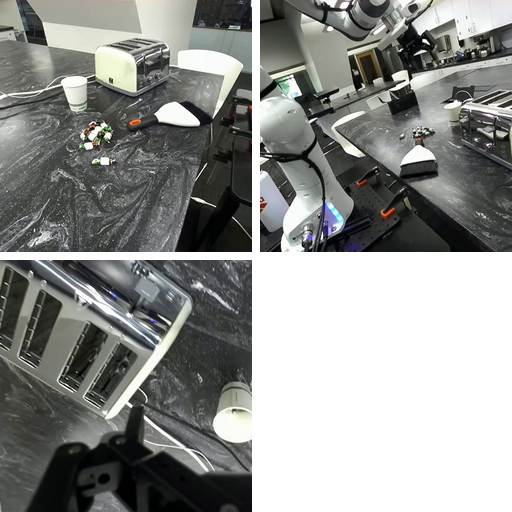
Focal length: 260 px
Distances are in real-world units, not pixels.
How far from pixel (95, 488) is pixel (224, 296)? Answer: 434 millimetres
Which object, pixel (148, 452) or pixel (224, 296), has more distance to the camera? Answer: pixel (224, 296)
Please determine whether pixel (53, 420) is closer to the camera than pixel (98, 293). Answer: no
